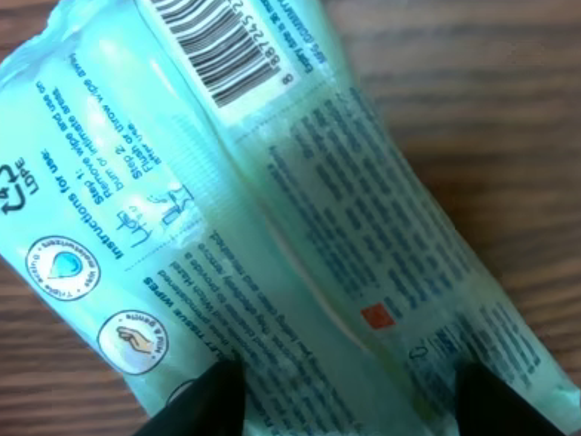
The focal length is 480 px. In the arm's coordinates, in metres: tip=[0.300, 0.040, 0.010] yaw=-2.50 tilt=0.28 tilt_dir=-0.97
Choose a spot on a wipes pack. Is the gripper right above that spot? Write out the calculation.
Wipes pack: pixel (168, 160)
Spot straight below the gripper: (354, 386)
Error right in the image ≈ -0.033 m
Error up in the image ≈ 0.045 m
Image right, in the arm's axes = (cos(yaw), sin(yaw)) = (cos(-2.50), sin(-2.50)) = (-0.801, -0.598)
Image up, in the arm's axes = (-sin(yaw), cos(yaw)) = (0.598, -0.801)
Move = error right × image right + error up × image up = -0.033 × (-0.801, -0.598) + 0.045 × (0.598, -0.801) = (0.053, -0.016) m
Target = tip + move = (0.300, 0.040) + (0.053, -0.016) = (0.353, 0.024) m
Distance to move = √(0.053² + (-0.016)²) = 0.055 m
Lined up (within 0.02 m)? 0.055 ≥ 0.02, so no
